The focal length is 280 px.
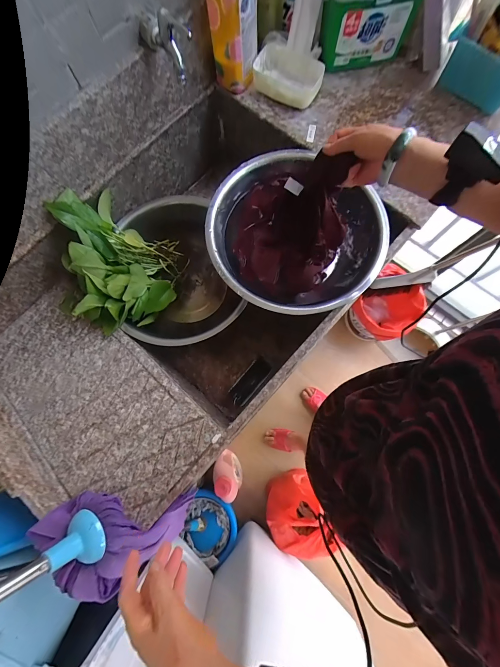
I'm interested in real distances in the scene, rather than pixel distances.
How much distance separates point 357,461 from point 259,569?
81.0cm

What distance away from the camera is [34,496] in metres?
0.49

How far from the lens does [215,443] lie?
19.44 inches

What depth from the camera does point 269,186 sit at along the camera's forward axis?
640 millimetres

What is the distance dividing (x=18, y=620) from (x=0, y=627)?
2.9 centimetres

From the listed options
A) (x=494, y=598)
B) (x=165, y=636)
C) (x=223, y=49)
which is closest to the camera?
(x=494, y=598)

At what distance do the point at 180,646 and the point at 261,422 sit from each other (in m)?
0.96

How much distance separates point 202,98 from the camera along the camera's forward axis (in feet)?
2.18

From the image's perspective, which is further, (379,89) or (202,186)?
(202,186)

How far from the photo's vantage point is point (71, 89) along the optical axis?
0.49m

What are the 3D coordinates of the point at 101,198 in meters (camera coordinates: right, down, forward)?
(-0.342, -0.310, 0.652)

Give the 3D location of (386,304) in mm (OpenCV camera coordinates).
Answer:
(574, -120, 1158)

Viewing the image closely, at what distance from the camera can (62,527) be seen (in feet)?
1.49

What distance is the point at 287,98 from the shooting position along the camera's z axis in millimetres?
628

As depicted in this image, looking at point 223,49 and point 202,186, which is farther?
point 202,186

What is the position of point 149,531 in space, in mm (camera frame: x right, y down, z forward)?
(-171, 337, 466)

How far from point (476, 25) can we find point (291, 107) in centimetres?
38.5

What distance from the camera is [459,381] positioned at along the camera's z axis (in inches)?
9.38

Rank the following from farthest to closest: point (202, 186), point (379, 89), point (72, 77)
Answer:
point (202, 186) > point (379, 89) > point (72, 77)

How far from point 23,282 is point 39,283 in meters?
0.04

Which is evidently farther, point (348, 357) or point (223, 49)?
point (348, 357)

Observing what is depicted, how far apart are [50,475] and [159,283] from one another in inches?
17.56

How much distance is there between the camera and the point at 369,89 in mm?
659
